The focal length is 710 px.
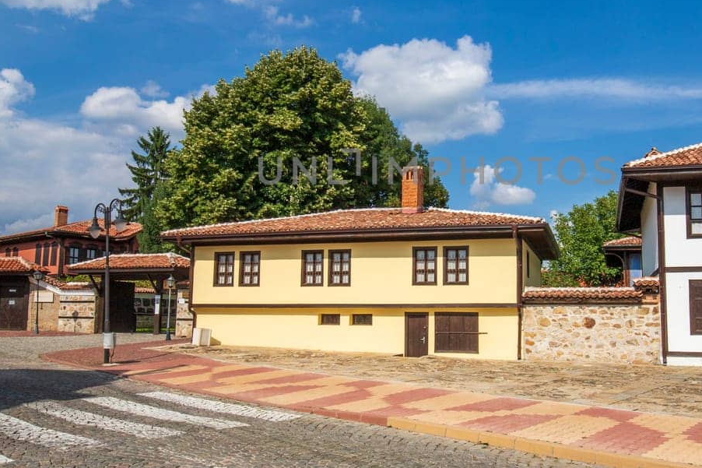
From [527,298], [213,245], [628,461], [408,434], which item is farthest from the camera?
[213,245]

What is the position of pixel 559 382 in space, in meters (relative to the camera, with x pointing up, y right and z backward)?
(-3.38, 4.78, -16.19)

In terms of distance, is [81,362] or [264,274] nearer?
[81,362]

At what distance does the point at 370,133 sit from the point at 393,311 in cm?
1396

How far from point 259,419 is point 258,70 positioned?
2518cm

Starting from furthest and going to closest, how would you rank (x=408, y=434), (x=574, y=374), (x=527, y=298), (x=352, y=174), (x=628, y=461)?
(x=352, y=174), (x=527, y=298), (x=574, y=374), (x=408, y=434), (x=628, y=461)

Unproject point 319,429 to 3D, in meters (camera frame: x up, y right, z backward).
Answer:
(-2.85, -0.43, -10.96)

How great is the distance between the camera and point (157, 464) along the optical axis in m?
8.39

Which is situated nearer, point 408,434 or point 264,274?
point 408,434

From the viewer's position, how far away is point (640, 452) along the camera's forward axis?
8986mm

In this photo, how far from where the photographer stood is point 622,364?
20031 millimetres

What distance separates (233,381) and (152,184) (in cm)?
4433

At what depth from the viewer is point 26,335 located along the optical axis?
3124 cm

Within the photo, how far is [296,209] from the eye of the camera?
31889 millimetres

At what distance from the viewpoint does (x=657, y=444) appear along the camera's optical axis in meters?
9.44

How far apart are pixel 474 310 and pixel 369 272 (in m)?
3.77

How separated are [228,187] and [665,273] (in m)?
19.3

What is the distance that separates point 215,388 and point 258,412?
10.1 feet

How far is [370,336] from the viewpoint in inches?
946

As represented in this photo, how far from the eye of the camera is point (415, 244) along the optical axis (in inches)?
923

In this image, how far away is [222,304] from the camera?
2612 centimetres

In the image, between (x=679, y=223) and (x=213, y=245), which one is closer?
(x=679, y=223)

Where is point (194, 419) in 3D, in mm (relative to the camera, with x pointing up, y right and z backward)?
(-2814, -2360, -11659)
